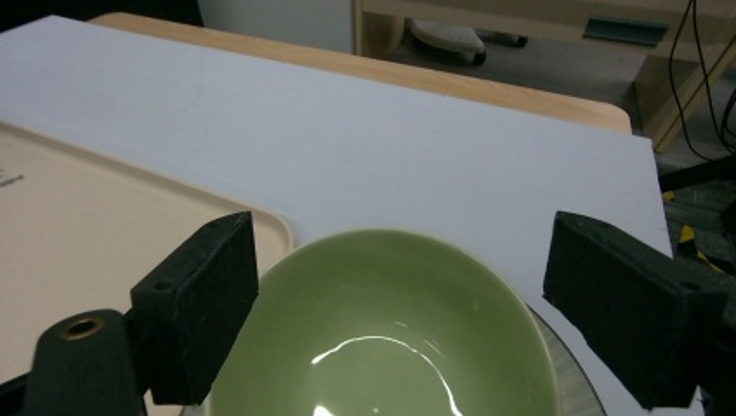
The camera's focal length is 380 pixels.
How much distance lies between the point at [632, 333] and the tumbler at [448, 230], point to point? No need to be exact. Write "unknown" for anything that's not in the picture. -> unknown
